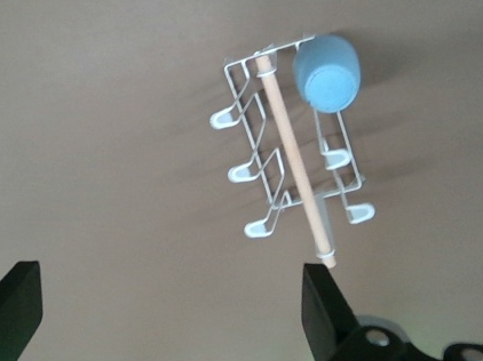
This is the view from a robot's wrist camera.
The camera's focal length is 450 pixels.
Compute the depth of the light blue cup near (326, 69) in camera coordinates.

About 0.451m.

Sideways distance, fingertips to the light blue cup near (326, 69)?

0.139m right or so.

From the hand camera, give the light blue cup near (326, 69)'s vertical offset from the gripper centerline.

Nudge it 0.091m up.

